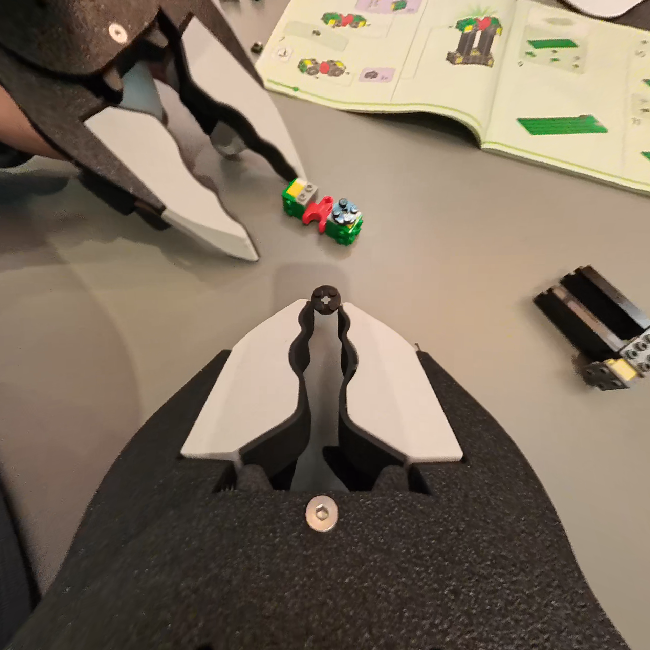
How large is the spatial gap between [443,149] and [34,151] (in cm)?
25.1

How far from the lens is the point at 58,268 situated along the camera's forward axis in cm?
17.3

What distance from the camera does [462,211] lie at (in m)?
0.19

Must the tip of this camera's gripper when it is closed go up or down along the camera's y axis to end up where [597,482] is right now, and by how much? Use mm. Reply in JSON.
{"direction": "down", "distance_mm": 96}

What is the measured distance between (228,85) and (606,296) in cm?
24.3

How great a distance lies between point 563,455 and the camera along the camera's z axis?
153mm

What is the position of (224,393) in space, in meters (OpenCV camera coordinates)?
(-0.029, 0.020, 0.078)

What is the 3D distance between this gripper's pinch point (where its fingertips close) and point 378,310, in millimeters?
44

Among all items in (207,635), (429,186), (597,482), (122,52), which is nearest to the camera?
(207,635)

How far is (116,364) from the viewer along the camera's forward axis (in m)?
0.16

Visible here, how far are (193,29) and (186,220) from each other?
8.9 centimetres

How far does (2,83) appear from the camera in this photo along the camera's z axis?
100 mm

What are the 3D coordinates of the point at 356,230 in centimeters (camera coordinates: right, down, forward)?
(2.1, -6.1, 17.5)

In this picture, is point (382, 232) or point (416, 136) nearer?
point (382, 232)

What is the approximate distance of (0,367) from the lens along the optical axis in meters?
0.16

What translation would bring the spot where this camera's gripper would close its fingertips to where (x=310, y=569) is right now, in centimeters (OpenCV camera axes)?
(-0.3, 4.8, -10.0)

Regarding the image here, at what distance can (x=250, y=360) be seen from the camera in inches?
3.54

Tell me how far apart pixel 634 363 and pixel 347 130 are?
233 millimetres

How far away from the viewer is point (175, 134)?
203 millimetres

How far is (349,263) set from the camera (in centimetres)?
18.0

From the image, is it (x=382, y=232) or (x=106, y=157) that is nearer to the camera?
(x=106, y=157)

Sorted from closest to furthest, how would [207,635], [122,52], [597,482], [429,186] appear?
[207,635] < [122,52] < [597,482] < [429,186]

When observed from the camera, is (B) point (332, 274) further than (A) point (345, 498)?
Yes

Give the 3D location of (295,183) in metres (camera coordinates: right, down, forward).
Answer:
(-0.019, -0.091, 0.175)

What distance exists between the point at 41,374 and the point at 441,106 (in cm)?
30.9

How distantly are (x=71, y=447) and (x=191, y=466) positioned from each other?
14.2 cm

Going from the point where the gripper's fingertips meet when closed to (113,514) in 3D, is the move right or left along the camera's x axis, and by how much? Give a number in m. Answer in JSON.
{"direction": "left", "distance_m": 0.041}
